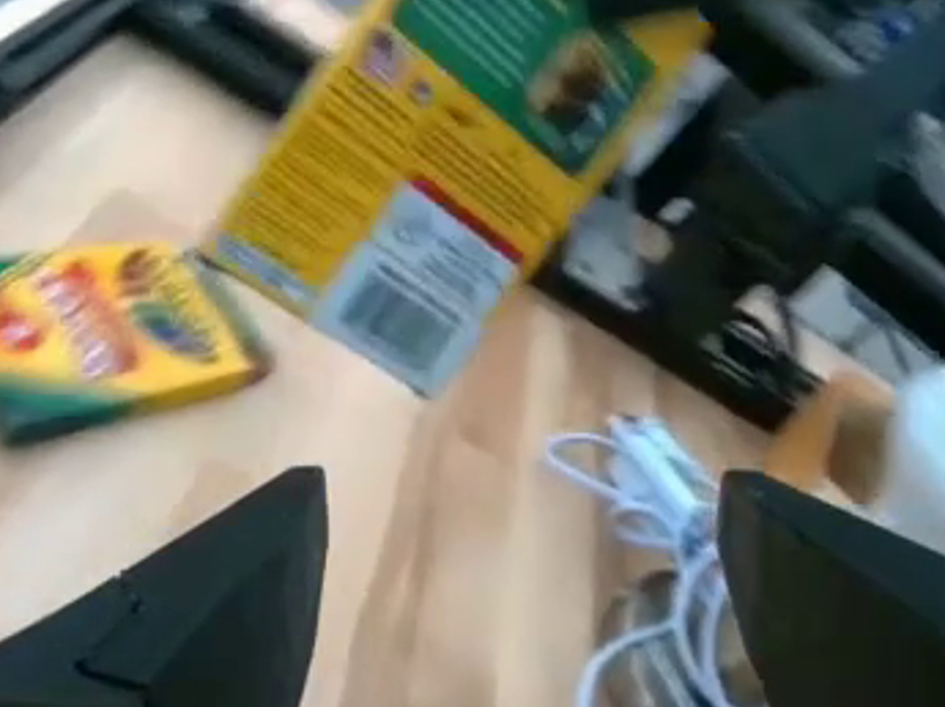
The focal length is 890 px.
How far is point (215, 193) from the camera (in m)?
0.423
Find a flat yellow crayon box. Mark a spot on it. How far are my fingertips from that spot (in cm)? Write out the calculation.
Where the fingertips would meet: pixel (525, 503), depth: about 11.0 cm
Flat yellow crayon box: pixel (477, 108), depth: about 20.2 cm
Forward = object depth - fingertip depth = 20.2 - 11.0 = 9.2 cm
Right of the fingertips: about -0.2 cm
Down from the fingertips: about -7.4 cm
Total distance = sqrt(forward^2 + right^2 + down^2) = sqrt(9.2^2 + (-0.2)^2 + (-7.4)^2) = 11.8 cm
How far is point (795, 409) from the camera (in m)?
0.572
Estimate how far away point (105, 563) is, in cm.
27.4
